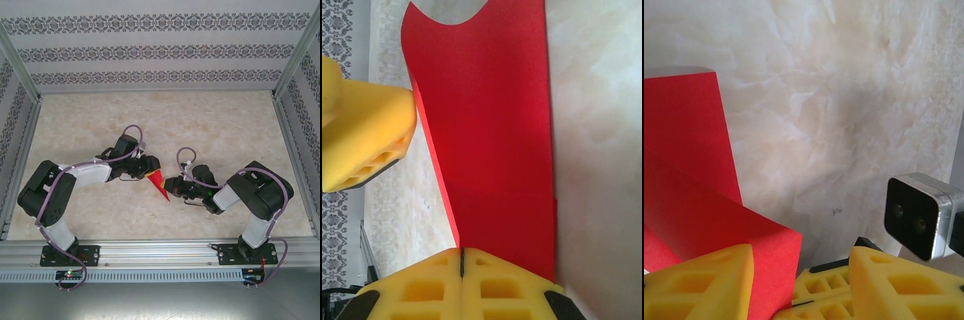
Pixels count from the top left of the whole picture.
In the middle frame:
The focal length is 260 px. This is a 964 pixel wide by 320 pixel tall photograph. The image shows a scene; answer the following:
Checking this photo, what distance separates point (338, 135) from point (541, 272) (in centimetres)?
10.2

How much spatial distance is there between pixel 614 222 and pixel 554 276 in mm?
33

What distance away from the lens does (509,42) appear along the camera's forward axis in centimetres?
11.5

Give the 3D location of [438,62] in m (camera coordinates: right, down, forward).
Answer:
(-0.023, -0.051, 0.137)

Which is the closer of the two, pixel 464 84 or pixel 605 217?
pixel 605 217

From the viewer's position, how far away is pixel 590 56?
8.7 centimetres

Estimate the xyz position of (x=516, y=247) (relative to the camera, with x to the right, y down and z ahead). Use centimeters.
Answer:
(1.3, 3.4, 10.2)

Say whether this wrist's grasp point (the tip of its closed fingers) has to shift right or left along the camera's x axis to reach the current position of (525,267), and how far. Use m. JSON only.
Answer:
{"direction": "right", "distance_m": 0.022}

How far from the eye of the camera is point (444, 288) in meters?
0.065

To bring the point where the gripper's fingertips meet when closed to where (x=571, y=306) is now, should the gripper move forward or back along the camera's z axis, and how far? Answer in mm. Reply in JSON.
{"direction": "back", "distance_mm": 35}

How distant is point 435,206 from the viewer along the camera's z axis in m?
0.205

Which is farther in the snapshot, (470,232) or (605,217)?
(470,232)

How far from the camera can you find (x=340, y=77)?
0.221ft

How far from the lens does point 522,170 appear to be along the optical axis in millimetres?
106

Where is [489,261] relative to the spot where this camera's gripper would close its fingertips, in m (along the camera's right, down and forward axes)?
(0.009, -0.006, -0.014)

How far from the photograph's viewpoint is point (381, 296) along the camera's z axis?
5.9cm

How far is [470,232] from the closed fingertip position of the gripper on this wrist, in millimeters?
18

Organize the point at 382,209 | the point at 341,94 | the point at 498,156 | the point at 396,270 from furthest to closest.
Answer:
the point at 382,209 > the point at 396,270 > the point at 498,156 > the point at 341,94

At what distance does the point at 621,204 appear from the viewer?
0.255 feet

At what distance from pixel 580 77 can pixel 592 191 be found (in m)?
0.038

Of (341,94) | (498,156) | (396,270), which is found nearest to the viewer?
(341,94)

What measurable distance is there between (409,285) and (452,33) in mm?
126

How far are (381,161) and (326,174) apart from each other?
2.6 cm

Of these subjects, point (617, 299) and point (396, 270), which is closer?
point (617, 299)

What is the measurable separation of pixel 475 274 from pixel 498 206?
0.043 metres

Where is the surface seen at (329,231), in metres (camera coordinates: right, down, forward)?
(-0.384, 0.180, 0.625)

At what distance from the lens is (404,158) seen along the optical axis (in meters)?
0.287
